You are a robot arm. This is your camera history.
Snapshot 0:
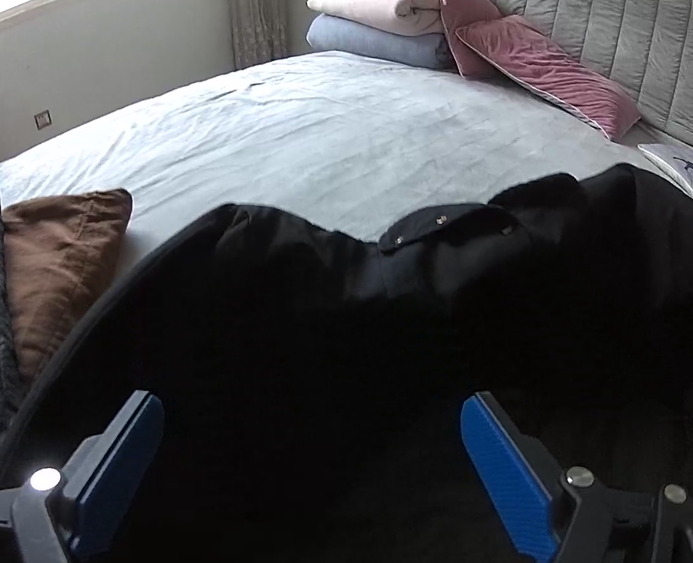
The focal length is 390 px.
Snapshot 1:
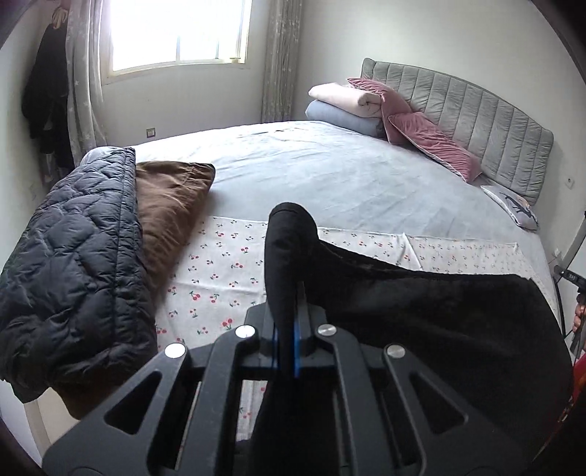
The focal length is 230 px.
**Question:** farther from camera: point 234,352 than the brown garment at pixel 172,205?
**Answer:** No

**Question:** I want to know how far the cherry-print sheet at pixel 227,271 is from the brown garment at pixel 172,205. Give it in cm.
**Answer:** About 17.0 centimeters

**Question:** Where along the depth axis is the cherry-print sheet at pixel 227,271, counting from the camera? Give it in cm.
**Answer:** About 33.2 centimeters

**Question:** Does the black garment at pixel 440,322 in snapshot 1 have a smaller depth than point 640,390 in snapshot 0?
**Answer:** Yes

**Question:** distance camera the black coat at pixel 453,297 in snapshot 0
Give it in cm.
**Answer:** About 31.6 centimeters

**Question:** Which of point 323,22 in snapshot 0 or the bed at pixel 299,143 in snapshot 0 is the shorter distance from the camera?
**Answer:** The bed at pixel 299,143 in snapshot 0

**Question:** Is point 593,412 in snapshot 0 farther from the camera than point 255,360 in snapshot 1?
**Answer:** Yes

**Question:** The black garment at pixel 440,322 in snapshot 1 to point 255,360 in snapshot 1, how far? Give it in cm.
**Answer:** About 25.0 centimeters

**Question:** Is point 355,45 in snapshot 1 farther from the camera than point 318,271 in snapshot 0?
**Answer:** Yes

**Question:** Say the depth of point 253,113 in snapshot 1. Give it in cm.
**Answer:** About 204.5 centimeters

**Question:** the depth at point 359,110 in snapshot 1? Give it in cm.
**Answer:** About 119.5 centimeters

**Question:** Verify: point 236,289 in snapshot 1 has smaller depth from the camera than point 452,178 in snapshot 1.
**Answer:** Yes

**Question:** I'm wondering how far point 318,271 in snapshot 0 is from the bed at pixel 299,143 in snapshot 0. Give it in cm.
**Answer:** About 50.2 centimeters

